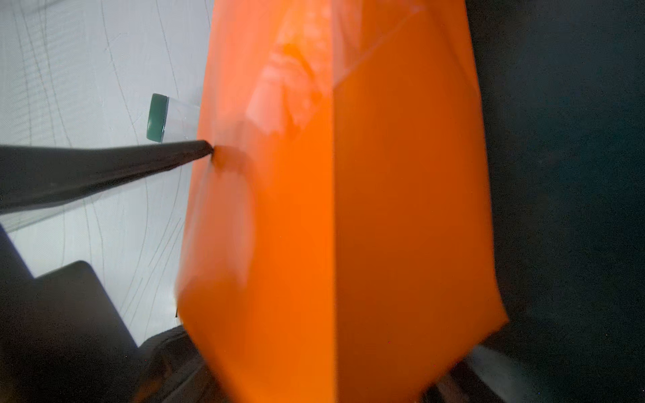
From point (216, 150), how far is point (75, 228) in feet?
1.944

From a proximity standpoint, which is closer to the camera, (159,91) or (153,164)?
(153,164)

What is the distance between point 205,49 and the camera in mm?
530

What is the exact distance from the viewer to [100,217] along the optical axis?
46.5cm

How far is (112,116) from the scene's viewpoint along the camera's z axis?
0.456m

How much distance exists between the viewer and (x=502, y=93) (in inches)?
3.24

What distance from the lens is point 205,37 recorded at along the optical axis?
52.6 cm

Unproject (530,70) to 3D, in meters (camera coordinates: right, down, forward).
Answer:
(0.067, -0.039, 0.077)

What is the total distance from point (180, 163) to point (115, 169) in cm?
1.9

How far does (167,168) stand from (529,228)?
0.125 m

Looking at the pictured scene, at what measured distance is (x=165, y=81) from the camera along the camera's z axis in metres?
0.495

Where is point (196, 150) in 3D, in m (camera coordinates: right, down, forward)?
(-0.054, -0.016, 0.089)

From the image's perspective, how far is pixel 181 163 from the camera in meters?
0.086

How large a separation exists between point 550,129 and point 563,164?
11 mm

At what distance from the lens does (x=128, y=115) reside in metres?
0.469

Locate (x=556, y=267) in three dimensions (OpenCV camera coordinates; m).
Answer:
(0.066, 0.020, 0.066)

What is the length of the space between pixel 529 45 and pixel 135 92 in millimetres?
637

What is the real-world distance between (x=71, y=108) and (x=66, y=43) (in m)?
0.108

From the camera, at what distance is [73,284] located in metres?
0.098

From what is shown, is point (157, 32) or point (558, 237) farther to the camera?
point (157, 32)

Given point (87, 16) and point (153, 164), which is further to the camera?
point (87, 16)
